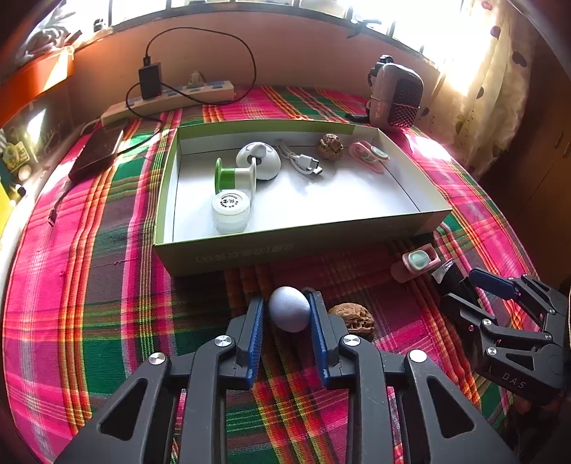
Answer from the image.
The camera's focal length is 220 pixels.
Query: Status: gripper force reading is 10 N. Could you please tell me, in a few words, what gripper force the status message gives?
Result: The force is 10 N.
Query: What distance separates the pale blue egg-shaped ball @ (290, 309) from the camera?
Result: 105 millimetres
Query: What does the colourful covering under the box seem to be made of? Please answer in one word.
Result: Fabric
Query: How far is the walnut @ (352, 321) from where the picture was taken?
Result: 106 millimetres
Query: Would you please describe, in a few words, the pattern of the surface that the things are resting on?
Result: A colourful plaid cloth
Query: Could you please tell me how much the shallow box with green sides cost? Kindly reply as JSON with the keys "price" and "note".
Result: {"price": null, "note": "The price can't be told from the photo."}
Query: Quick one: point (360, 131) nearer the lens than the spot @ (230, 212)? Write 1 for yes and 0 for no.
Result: 0
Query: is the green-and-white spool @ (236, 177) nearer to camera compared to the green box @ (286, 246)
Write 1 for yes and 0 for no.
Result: 0
